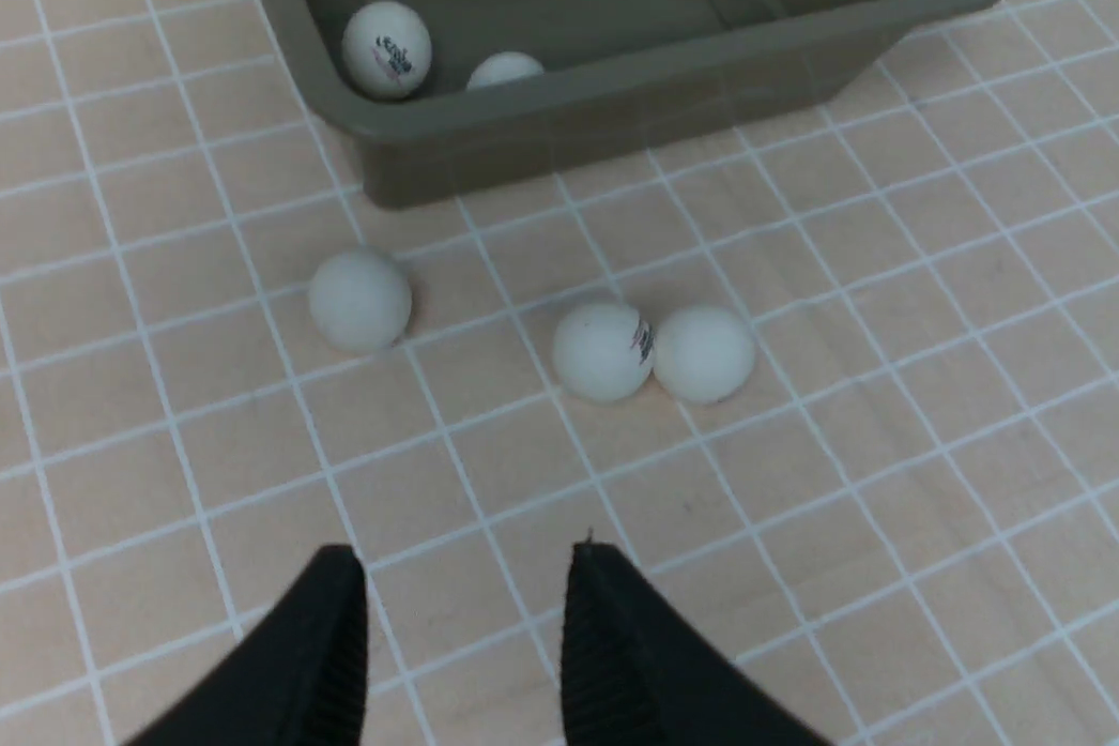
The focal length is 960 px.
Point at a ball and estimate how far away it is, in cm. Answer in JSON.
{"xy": [362, 292], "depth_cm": 35.7}
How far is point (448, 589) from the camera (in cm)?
34.8
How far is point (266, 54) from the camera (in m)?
0.45
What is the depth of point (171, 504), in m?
0.35
